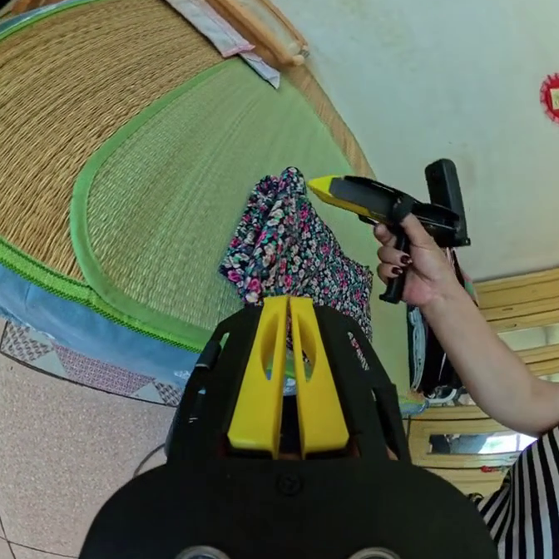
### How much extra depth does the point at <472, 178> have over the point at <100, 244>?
648mm farther.

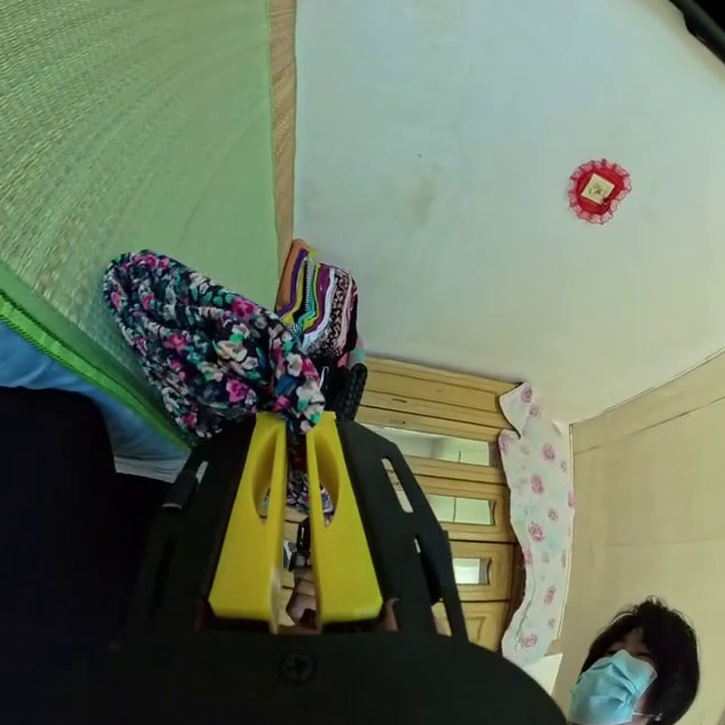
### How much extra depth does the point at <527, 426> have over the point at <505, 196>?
866mm farther.

